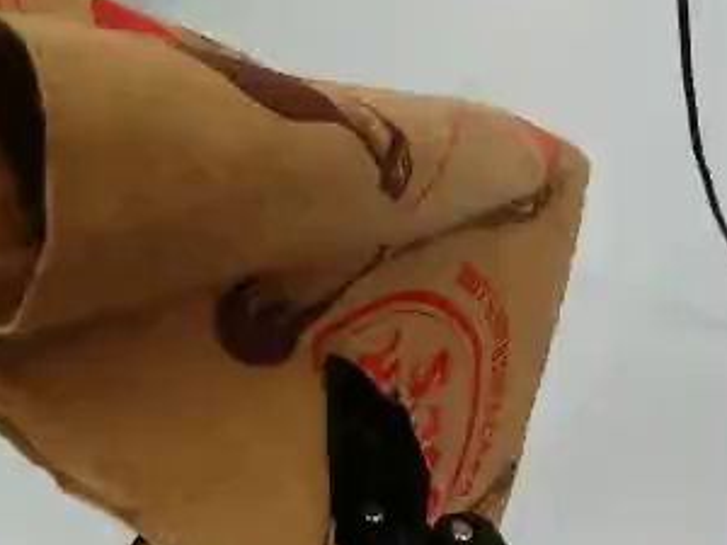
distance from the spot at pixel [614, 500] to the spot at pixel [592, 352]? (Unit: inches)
9.7
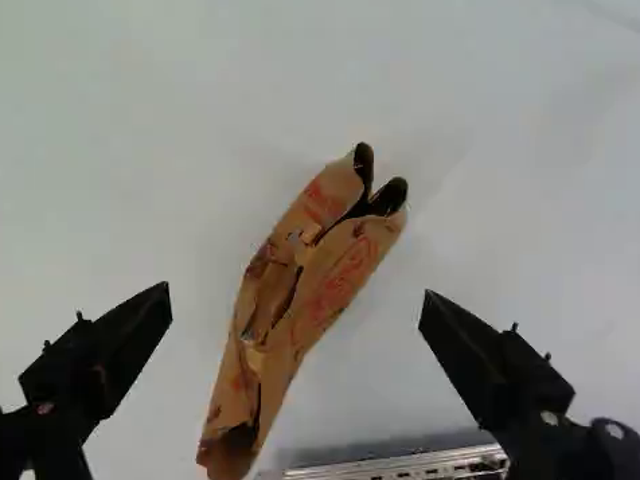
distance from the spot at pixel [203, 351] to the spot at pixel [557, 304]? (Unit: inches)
30.0
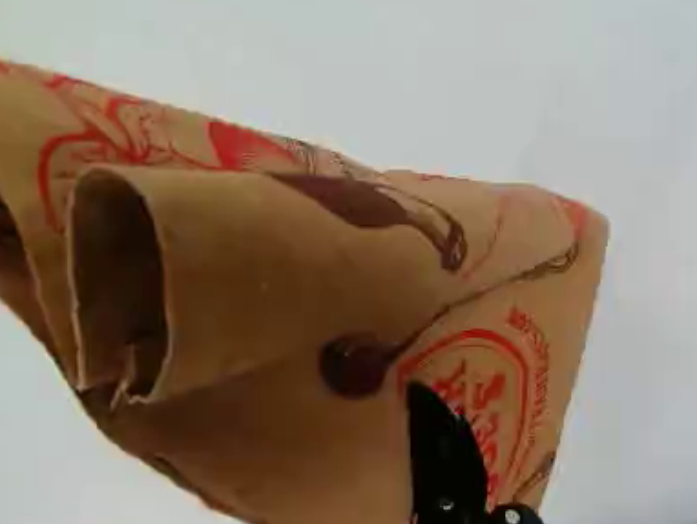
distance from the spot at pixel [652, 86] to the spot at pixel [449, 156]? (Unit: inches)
12.1
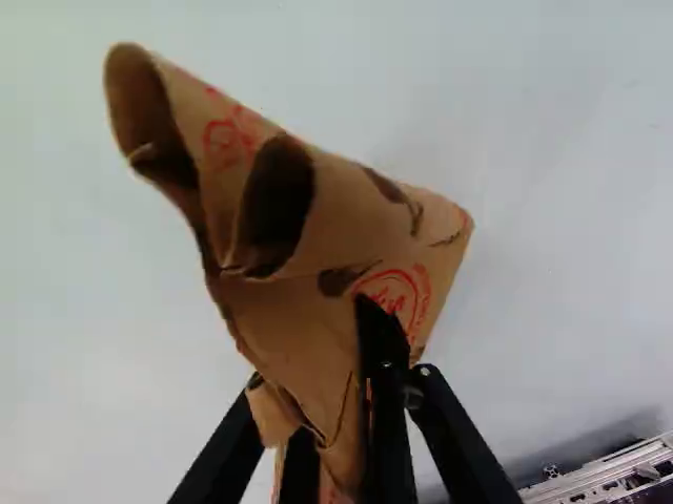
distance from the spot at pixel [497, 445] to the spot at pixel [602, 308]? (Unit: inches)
12.9
